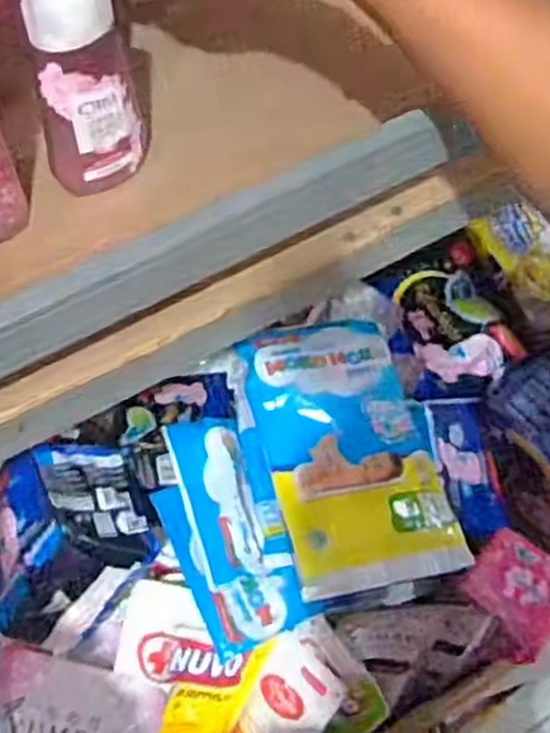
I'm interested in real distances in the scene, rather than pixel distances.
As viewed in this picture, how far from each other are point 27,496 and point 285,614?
0.708ft

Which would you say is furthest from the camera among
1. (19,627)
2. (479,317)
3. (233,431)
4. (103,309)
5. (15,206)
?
(479,317)

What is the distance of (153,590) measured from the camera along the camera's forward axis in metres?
0.658

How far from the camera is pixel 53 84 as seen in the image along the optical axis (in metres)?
0.412

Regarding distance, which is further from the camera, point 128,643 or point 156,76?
point 128,643

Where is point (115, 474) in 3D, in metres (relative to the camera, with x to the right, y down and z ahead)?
(-0.126, 0.085, 0.644)

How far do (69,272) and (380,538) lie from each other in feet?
1.155

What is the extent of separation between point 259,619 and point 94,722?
6.22 inches

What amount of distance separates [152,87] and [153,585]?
1.253ft

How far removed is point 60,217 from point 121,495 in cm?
23.7

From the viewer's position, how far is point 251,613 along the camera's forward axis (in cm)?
63.1

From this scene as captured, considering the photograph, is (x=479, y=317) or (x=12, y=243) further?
(x=479, y=317)

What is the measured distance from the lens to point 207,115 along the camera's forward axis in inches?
20.86

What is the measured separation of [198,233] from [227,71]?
0.187 meters

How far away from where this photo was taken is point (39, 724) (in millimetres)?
637

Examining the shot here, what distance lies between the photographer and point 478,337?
85.4 cm

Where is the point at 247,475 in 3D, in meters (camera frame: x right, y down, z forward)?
(-0.022, 0.088, 0.665)

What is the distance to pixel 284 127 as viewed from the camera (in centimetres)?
52.5

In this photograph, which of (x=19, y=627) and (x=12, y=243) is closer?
(x=12, y=243)

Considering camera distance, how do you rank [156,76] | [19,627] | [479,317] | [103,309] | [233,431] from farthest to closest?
[479,317], [233,431], [19,627], [156,76], [103,309]

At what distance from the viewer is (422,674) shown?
719mm

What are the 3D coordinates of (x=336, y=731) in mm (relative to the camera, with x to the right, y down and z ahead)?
(49, 292, 665)

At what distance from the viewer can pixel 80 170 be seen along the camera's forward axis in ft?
1.542
